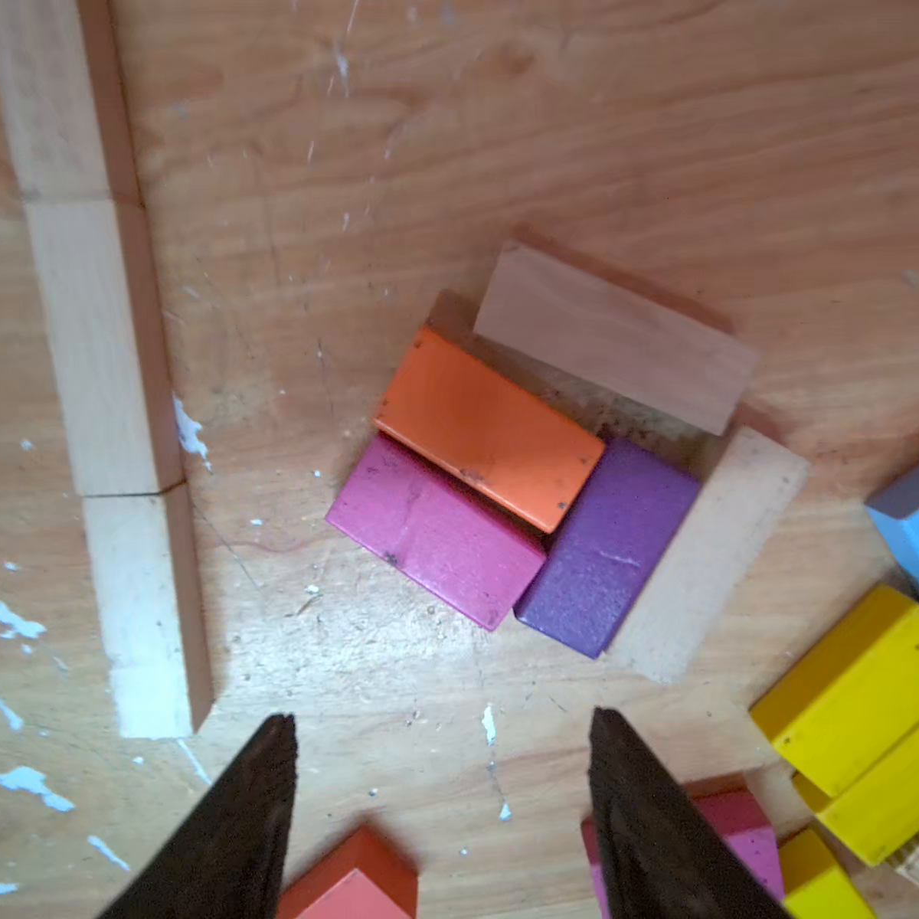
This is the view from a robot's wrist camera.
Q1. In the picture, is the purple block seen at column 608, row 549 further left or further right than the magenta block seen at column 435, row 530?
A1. right

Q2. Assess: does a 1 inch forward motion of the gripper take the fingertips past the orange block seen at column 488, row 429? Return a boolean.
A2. false

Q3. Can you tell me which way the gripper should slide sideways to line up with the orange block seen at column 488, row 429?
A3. right

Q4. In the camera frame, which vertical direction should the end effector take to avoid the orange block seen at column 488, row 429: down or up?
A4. down

